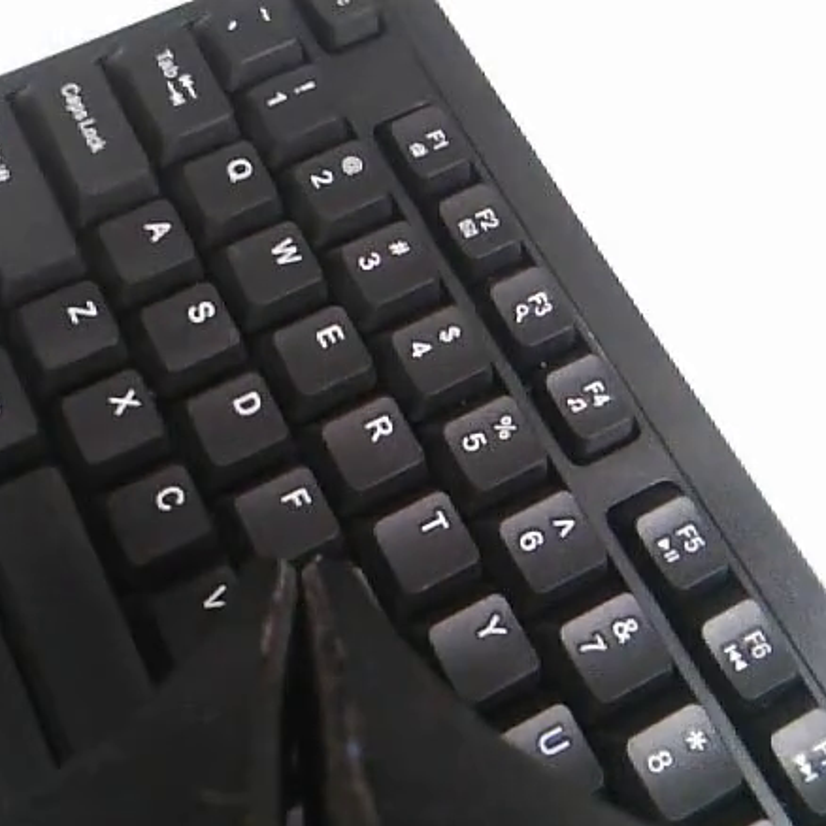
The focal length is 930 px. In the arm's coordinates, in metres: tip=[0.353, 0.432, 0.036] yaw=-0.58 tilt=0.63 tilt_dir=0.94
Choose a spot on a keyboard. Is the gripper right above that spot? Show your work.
Keyboard: at (231, 283)
Where the gripper would land: (284, 675)
Error right in the image ≈ -0.011 m
Error up in the image ≈ 0.068 m
Image right, in the arm's axes = (cos(yaw), sin(yaw)) = (cos(-0.58), sin(-0.58)) = (0.836, -0.548)
Image up, in the arm's axes = (-sin(yaw), cos(yaw)) = (0.548, 0.836)
Move = error right · image right + error up · image up = -0.011 · (0.836, -0.548) + 0.068 · (0.548, 0.836) = (0.028, 0.063) m
Target = tip + move = (0.353, 0.432) + (0.028, 0.063) = (0.381, 0.495) m
Length of the move = √(0.028² + 0.063²) = 0.069 m
Lined up (within 0.02 m)? 0.069 ≥ 0.02, so no
